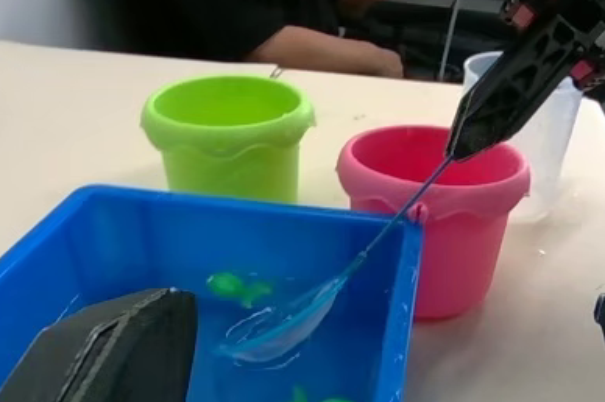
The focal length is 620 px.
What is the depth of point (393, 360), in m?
0.235
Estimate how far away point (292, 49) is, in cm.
97.3
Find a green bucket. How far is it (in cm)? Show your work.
Pixel: (228, 134)
Endpoints: (142, 125), (299, 142)
Apparent size = sqrt((299 - 142)^2 + (142 - 125)^2) = 158 px
Actual size: about 9.7 cm
Distance = focal length * actual size / apparent size = 620 * 9.7 / 158 = 38.1 cm
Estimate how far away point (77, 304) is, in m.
0.330
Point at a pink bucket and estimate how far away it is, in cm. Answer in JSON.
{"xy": [463, 256], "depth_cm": 33.9}
